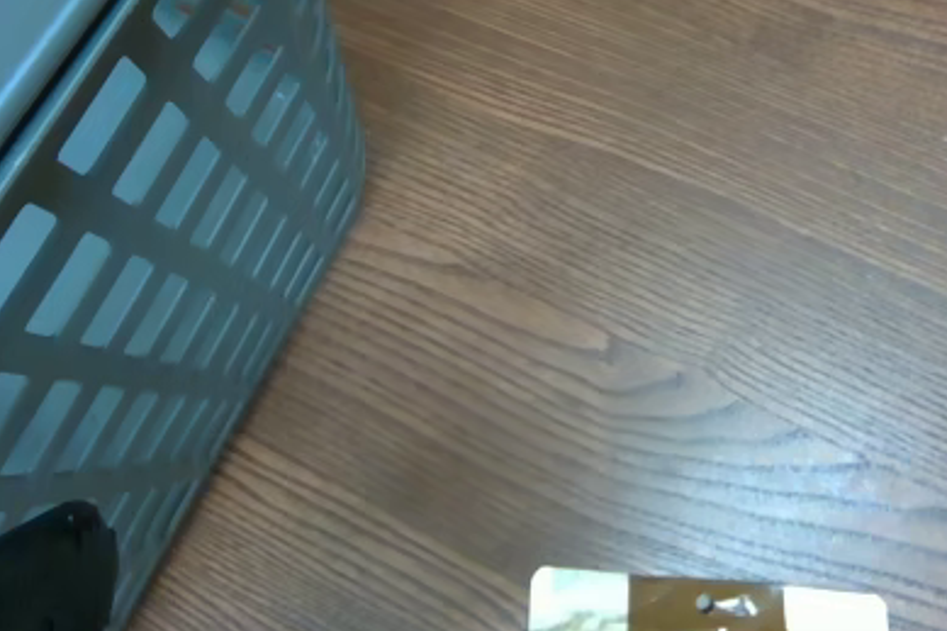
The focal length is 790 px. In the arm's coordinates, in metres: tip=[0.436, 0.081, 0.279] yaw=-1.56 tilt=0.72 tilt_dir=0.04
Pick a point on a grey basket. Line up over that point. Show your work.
Grey basket: at (42, 278)
Spot straight below the gripper: (535, 503)
Error right in the image ≈ -0.102 m
Error up in the image ≈ 0.048 m
Image right, in the arm's axes = (cos(yaw), sin(yaw)) = (cos(-1.56), sin(-1.56)) = (0.011, -1.000)
Image up, in the arm's axes = (-sin(yaw), cos(yaw)) = (1.000, 0.011)
Move = error right × image right + error up × image up = -0.102 × (0.011, -1.000) + 0.048 × (1.000, 0.011) = (0.047, 0.103) m
New position = tip + move = (0.436, 0.081) + (0.047, 0.103) = (0.483, 0.184) m
Length of the move = √(0.047² + 0.103²) = 0.113 m
Lined up before moving (within 0.02 m)? 0.113 ≥ 0.02, so no
